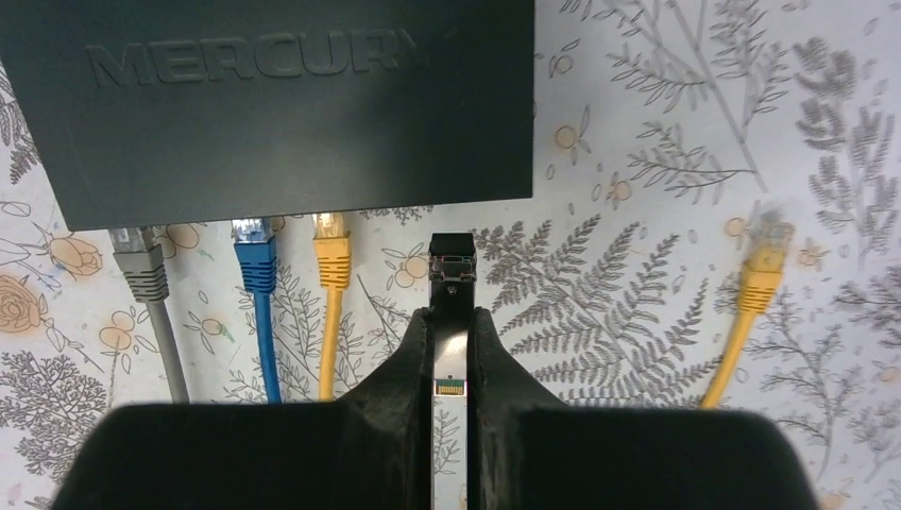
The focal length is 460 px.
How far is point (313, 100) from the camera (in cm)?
14.4
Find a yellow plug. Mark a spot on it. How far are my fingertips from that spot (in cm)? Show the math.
Where the fingertips would meet: pixel (452, 316), depth ≈ 14.9 cm
Yellow plug: pixel (761, 270), depth ≈ 19.8 cm
Forward = object depth - fingertip depth = 19.8 - 14.9 = 4.9 cm
Right of the fingertips ≈ 13.4 cm
Down from the fingertips ≈ -1.4 cm
Straight-line distance = √(forward² + right² + down²) = √(4.9² + 13.4² + (-1.4)²) = 14.3 cm
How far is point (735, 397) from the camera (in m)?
0.24
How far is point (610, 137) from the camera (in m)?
0.18
